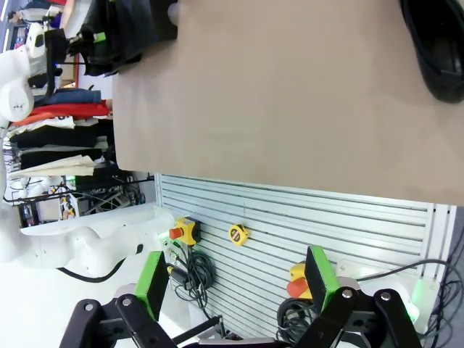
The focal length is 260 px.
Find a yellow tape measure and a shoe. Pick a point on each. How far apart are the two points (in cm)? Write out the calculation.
Yellow tape measure: pixel (237, 232), depth ≈ 75.3 cm
Shoe: pixel (433, 21), depth ≈ 19.7 cm
Gap across the image ≈ 40.0 cm
Depth gap = 75.3 - 19.7 = 55.6 cm
Total distance = √(gap across the image² + depth gap²) = √(40.0² + 55.6²) = 68.5 cm
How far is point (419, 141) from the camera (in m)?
0.29
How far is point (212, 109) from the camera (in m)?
0.57
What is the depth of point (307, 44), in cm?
38.6
